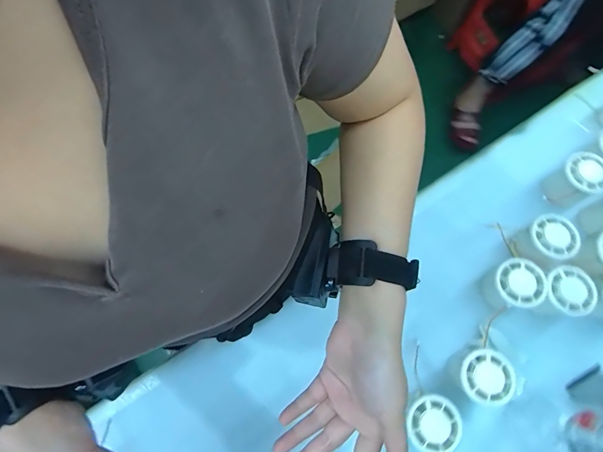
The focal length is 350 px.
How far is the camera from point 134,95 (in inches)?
4.87

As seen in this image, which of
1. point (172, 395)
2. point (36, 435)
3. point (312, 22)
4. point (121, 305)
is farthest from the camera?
point (172, 395)

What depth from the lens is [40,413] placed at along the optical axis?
0.26 meters

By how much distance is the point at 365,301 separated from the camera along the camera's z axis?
252mm

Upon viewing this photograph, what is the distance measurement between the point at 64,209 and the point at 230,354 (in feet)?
1.11

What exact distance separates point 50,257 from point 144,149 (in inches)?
2.97

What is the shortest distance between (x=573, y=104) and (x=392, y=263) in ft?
1.68

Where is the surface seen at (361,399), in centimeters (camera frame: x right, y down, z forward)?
(4.2, 12.2, 24.6)

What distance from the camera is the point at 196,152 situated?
0.14 m

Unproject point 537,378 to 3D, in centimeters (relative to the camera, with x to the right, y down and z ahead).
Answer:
(28.4, 18.4, 42.2)

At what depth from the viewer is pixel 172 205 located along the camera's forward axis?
152 millimetres

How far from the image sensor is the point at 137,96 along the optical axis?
0.12m

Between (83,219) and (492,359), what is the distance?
1.331 feet

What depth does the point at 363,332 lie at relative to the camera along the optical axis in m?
0.25

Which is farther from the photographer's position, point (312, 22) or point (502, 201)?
point (502, 201)

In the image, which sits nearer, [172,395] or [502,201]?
[172,395]

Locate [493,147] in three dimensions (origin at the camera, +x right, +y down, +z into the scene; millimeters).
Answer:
(288, -117, 526)

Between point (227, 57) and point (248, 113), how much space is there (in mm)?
23

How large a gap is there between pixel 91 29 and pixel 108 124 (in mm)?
30

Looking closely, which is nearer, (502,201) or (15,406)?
(15,406)

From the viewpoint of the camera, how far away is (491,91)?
4.266 ft

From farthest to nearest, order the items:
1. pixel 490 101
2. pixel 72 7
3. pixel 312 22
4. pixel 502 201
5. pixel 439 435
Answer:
pixel 490 101 → pixel 502 201 → pixel 439 435 → pixel 312 22 → pixel 72 7

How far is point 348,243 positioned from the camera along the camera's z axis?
27.7 centimetres
